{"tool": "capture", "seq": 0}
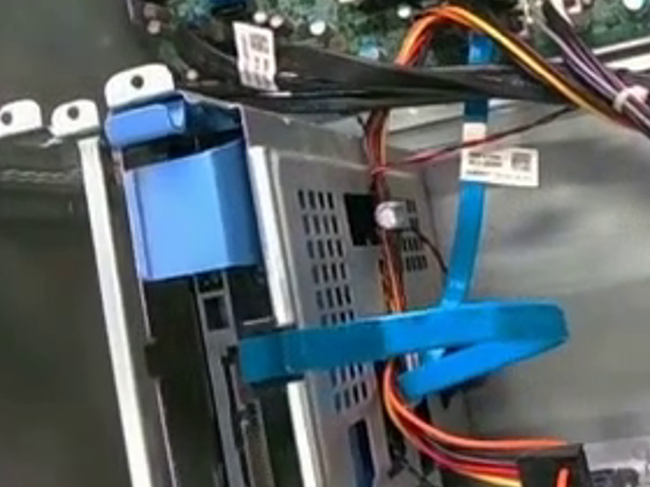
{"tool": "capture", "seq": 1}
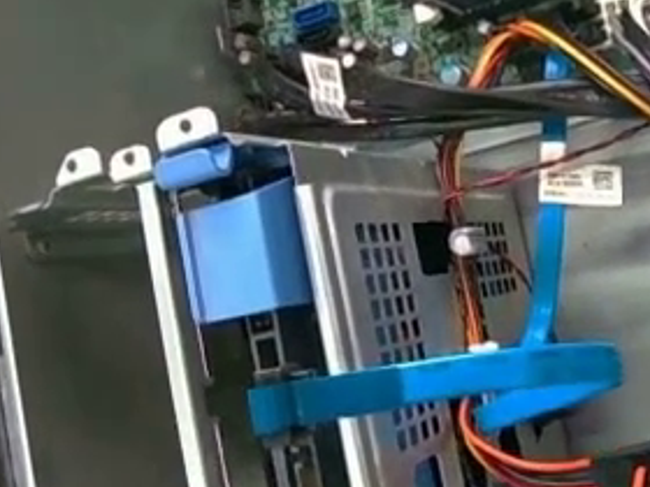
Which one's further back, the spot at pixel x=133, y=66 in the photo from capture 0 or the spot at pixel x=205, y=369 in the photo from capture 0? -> Of the spot at pixel x=133, y=66 in the photo from capture 0 and the spot at pixel x=205, y=369 in the photo from capture 0, the more distant from the viewpoint is the spot at pixel x=133, y=66 in the photo from capture 0.
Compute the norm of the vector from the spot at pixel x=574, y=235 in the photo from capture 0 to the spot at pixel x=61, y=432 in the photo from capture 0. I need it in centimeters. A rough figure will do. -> The actual distance between the spot at pixel x=574, y=235 in the photo from capture 0 and the spot at pixel x=61, y=432 in the photo from capture 0 is close to 18 cm.
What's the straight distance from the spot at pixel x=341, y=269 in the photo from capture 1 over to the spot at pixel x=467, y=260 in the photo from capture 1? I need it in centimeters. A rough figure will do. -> The segment joining the spot at pixel x=341, y=269 in the photo from capture 1 and the spot at pixel x=467, y=260 in the photo from capture 1 has a length of 6 cm.
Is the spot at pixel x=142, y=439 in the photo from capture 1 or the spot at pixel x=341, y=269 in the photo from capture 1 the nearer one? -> Looking at the spot at pixel x=142, y=439 in the photo from capture 1 and the spot at pixel x=341, y=269 in the photo from capture 1, what sits nearer the lens is the spot at pixel x=341, y=269 in the photo from capture 1.
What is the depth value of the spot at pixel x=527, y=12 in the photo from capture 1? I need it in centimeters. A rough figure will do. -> The camera sees the spot at pixel x=527, y=12 in the photo from capture 1 at a depth of 31 cm.
